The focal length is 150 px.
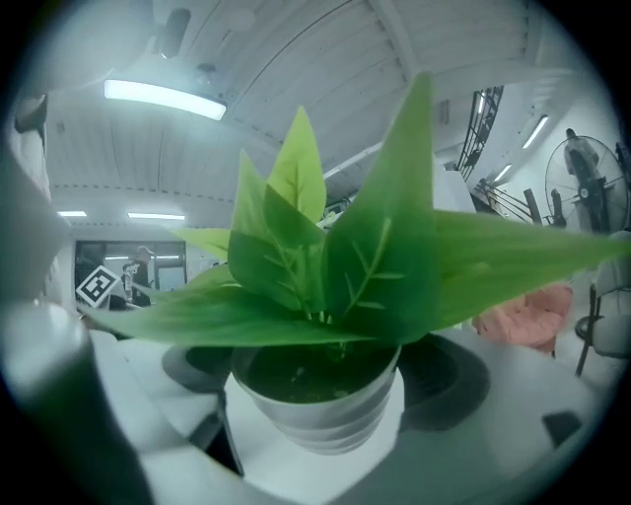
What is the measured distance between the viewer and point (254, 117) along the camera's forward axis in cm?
135.8

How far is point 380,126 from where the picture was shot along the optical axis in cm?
157.6

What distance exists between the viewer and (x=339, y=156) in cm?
217.6

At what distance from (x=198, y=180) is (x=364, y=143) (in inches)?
110.98

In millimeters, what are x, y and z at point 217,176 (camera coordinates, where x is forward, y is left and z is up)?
(2152, 1689, 1284)

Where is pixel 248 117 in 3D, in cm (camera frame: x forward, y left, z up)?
(133.4, 78.5, 157.5)

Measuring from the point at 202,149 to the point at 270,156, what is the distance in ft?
3.341

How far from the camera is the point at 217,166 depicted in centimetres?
194.2

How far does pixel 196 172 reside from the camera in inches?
74.55

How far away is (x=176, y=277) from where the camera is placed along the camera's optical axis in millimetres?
3338

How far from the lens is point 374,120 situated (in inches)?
59.77

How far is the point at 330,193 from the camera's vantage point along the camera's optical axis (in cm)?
163.9

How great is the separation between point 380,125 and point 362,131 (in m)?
0.258

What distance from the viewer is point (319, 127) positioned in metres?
1.715

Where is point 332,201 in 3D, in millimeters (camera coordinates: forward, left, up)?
(1387, -171, 466)

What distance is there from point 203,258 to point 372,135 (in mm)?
4730
